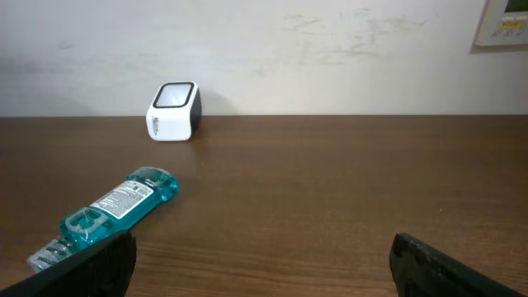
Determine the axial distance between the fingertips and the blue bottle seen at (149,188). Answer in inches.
About 9.0 in.
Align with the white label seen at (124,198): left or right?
Left, as far as I can tell.
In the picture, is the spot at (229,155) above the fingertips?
Yes.
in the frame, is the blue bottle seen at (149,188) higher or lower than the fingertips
The blue bottle seen at (149,188) is higher in the frame.
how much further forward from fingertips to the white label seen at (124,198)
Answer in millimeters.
About 205 mm along the axis.
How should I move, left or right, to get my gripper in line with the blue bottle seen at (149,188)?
Left, I think.
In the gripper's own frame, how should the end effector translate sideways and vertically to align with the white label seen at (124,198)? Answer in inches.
It's 6.9 in left and 5.0 in down in the gripper's frame.
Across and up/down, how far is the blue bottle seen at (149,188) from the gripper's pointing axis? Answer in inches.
Shift 5.9 in left and 5.0 in down.
